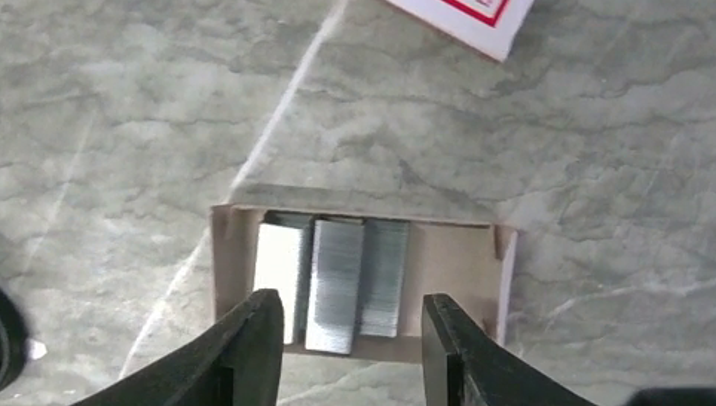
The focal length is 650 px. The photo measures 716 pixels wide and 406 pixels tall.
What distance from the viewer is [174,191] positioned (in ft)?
0.586

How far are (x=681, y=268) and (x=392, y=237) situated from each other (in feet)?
0.251

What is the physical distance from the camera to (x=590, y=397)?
17.7 cm

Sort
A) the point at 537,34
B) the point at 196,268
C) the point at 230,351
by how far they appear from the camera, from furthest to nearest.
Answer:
the point at 196,268
the point at 537,34
the point at 230,351

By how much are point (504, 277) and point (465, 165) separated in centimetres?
3.1

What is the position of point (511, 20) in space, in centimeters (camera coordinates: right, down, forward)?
(3.5, -4.2, 14.8)

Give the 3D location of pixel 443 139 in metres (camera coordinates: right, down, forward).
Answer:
(0.022, -0.016, 0.167)

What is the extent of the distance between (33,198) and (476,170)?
0.406ft

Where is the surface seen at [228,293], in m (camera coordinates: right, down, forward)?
(-0.036, 0.026, 0.182)

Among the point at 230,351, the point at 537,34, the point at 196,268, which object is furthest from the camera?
the point at 196,268

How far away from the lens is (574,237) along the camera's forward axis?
168 mm

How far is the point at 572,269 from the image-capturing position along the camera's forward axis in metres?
0.170

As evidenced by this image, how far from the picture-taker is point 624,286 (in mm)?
169

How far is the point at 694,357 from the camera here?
17.1cm

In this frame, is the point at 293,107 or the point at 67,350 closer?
the point at 293,107

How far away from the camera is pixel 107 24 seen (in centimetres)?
17.1

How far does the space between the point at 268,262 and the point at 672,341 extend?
0.366 ft

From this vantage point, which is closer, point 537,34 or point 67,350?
point 537,34

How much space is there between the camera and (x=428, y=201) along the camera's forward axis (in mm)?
171

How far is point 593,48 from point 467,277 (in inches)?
2.62

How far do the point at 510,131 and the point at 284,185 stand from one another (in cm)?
6.1

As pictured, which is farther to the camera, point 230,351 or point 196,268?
point 196,268

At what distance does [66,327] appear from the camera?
0.631ft
